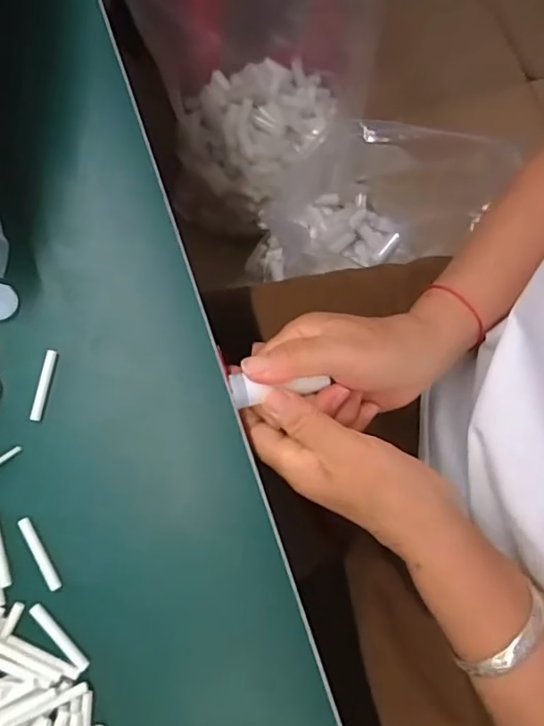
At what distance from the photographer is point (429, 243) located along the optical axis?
70.1 centimetres

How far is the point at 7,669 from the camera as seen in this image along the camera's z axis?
0.26 m

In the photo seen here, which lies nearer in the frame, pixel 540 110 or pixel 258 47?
pixel 258 47

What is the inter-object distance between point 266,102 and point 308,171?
0.16 meters

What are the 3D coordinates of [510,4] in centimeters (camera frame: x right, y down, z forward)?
(60.4, -90.9, 133.3)

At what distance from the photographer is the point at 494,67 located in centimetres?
117.7

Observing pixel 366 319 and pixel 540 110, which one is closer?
pixel 366 319

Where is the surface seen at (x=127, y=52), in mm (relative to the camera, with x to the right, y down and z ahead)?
(-215, -462, 782)

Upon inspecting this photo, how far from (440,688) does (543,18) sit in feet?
5.25

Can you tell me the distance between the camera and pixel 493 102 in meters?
1.18

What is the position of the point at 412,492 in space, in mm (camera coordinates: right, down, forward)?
(74, 68, 276)

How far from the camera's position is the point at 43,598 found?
10.75 inches

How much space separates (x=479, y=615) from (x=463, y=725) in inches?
5.04

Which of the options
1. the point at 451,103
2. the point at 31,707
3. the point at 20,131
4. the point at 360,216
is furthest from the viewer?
the point at 451,103

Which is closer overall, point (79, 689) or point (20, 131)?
point (79, 689)

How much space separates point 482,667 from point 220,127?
91.3 cm

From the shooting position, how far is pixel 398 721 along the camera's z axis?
1.129ft

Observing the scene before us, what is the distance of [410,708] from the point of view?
34.6 cm

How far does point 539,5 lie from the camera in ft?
4.41

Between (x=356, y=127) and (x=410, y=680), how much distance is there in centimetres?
56.0

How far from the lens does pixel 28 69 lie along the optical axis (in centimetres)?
51.8

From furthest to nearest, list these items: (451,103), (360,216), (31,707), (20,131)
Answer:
(451,103) → (360,216) → (20,131) → (31,707)

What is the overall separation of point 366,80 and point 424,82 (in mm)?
182
